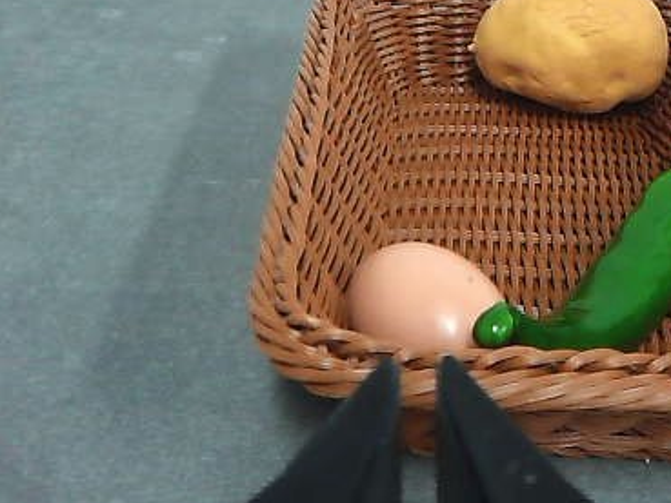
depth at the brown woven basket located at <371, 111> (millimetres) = 380
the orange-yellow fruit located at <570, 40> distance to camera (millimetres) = 359
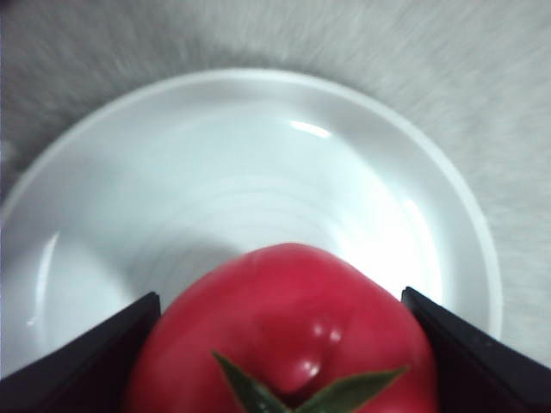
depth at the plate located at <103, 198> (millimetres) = 143
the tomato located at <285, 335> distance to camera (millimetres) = 74
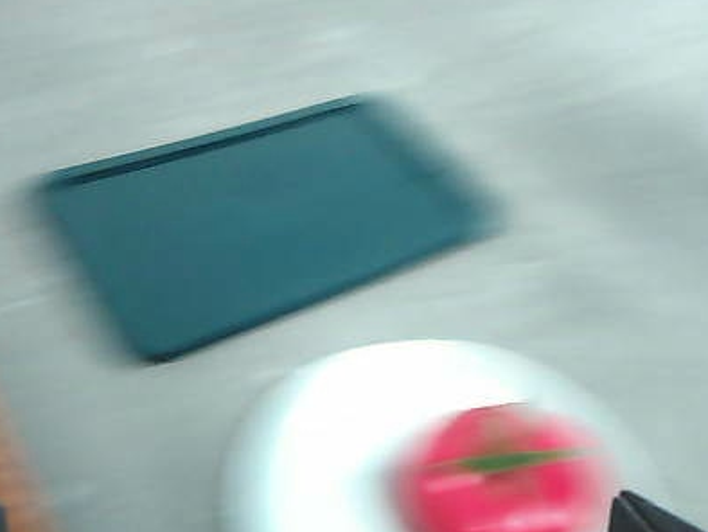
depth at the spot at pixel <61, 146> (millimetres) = 544
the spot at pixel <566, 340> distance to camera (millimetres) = 491
